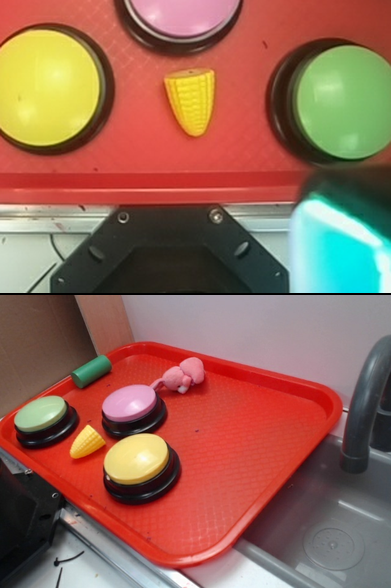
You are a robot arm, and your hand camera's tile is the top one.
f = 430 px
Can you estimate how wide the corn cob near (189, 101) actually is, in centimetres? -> 2.7
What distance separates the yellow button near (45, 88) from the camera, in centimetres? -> 25.7
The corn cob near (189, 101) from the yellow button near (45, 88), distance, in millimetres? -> 89
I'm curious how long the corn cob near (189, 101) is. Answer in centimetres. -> 4.3
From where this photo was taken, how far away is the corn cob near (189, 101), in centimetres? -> 26.8
